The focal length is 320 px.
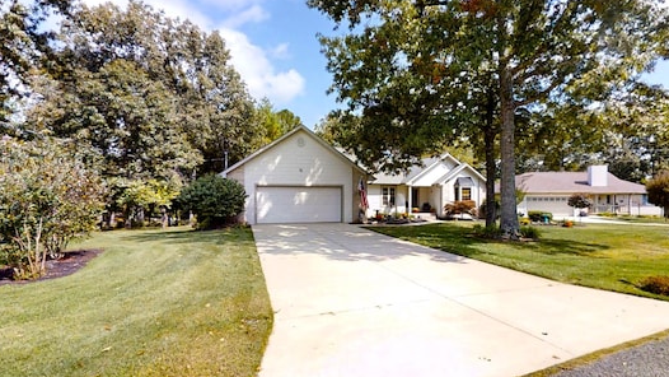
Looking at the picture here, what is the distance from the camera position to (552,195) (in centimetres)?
2815

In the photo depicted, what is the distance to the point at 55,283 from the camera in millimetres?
5831

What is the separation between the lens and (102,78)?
60.9 ft

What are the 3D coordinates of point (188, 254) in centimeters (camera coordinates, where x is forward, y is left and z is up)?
(843, 381, -174)

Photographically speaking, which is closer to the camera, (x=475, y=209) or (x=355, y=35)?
(x=355, y=35)

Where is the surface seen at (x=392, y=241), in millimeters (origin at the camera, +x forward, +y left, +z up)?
(10438, -1962, -1781)

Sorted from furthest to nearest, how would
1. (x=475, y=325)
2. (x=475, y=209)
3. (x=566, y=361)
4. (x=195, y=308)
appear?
(x=475, y=209) → (x=195, y=308) → (x=475, y=325) → (x=566, y=361)

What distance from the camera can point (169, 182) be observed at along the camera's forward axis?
19202 mm

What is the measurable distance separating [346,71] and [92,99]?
14861 mm

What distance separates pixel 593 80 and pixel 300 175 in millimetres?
12524

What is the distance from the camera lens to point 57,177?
689 cm

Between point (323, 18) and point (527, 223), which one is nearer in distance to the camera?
point (323, 18)

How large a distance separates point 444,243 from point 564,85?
685 centimetres

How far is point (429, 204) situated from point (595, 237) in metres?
12.8

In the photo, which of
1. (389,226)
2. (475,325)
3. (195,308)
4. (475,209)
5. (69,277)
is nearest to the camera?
(475,325)

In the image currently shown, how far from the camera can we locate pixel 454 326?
3624mm

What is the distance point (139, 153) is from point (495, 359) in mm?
20856

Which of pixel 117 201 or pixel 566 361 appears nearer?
pixel 566 361

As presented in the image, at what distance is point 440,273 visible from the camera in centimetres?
618

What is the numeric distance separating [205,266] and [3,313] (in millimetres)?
3024

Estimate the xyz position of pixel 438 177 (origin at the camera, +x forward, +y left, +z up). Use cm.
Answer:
(2335, -781, 78)

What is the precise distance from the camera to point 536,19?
9601mm

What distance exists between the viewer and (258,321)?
3916 millimetres
